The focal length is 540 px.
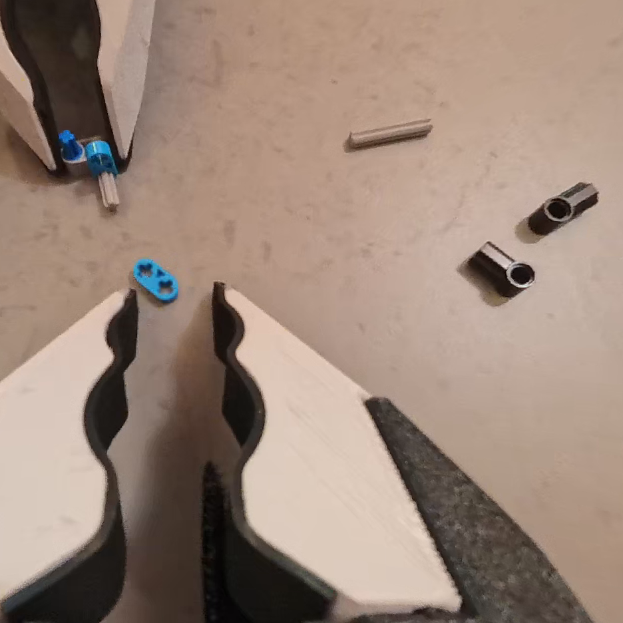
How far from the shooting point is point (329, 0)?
18.7cm

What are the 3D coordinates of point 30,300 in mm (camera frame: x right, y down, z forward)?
(-85, -4, 146)

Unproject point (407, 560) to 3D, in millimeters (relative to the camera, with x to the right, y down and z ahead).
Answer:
(11, 32, 71)

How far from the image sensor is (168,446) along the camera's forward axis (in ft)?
0.460

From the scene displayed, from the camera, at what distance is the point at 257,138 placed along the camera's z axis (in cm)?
17.0

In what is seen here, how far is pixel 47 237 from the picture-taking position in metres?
0.152

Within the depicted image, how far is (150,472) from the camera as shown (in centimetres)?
13.8

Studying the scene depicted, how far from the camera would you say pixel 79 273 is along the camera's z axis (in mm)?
151

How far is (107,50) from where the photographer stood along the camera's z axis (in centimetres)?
13.8

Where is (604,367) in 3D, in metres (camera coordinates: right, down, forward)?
(0.072, 0.016, 0.163)

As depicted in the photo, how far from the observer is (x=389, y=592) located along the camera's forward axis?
6.6 cm

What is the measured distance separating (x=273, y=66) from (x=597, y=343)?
123 mm

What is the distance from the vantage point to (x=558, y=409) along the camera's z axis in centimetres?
15.8

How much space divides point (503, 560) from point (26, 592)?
5.9 cm
